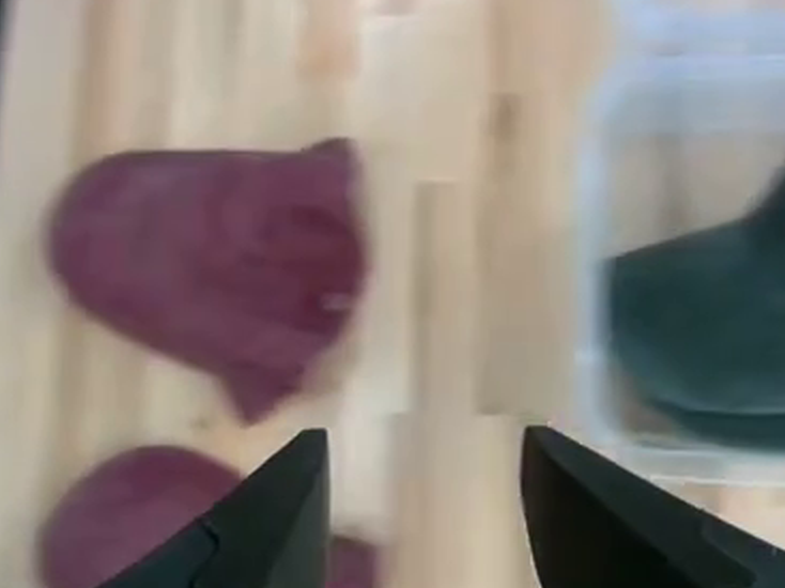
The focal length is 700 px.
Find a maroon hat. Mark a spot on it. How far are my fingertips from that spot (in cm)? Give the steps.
Where the fingertips would meet: pixel (441, 471), depth ≈ 10.9 cm
Maroon hat: pixel (208, 253), depth ≈ 43.2 cm
Forward = object depth - fingertip depth = 43.2 - 10.9 = 32.3 cm
Right of the fingertips ≈ -11.3 cm
Down from the fingertips ≈ -8.0 cm
Total distance = √(forward² + right² + down²) = √(32.3² + (-11.3)² + (-8.0)²) = 35.1 cm
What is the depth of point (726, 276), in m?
0.337
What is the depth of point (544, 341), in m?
0.446
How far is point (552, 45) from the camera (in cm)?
47.5
